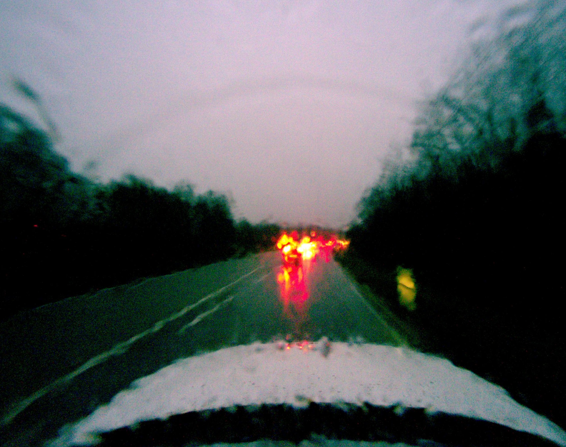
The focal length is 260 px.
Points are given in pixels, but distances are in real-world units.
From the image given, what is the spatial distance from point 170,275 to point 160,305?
6.74m

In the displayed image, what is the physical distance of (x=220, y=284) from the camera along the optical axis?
32.8ft

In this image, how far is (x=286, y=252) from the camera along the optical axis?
2090cm

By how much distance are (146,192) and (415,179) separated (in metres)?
22.6

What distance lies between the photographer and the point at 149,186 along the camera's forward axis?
23.9 meters

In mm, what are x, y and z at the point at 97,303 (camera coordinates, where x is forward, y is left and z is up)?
(7106, 4711, -2033)

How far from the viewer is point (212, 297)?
8.05m

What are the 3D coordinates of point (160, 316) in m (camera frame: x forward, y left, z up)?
(5.86, 2.63, -1.99)

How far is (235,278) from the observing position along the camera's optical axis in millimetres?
11545

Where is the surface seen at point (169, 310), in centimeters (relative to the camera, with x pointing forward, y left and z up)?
(635, 264, -202)

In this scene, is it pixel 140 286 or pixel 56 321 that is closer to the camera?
pixel 56 321

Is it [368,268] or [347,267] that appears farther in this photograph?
[347,267]

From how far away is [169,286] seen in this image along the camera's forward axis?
980 centimetres

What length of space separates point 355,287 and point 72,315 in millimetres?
7584

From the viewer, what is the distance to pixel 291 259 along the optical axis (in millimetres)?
20886

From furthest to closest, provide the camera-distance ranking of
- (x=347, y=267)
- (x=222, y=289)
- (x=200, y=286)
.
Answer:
(x=347, y=267), (x=200, y=286), (x=222, y=289)

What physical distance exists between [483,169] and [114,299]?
13.9 meters

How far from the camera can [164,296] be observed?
7.95 m

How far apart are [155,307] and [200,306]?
1.02m

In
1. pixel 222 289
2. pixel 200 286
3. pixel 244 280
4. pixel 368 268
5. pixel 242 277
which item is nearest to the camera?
pixel 222 289

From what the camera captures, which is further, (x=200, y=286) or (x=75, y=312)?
(x=200, y=286)

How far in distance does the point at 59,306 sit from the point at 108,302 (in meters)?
0.96

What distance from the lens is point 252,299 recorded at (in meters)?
7.11
